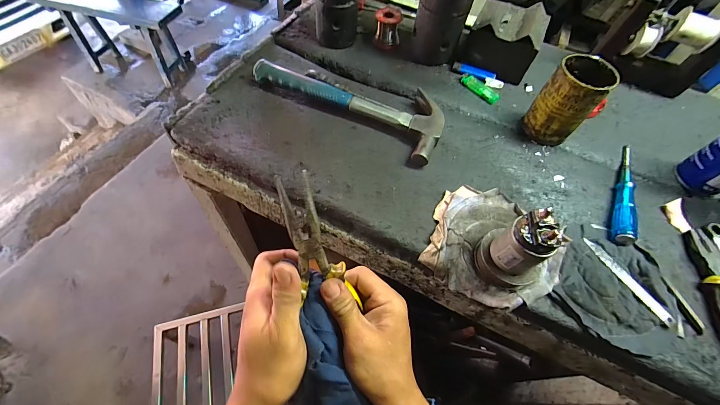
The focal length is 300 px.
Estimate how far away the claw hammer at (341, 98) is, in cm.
51.9
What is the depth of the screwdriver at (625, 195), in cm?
44.2
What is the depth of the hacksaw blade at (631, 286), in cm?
37.8
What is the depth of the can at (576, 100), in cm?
46.6
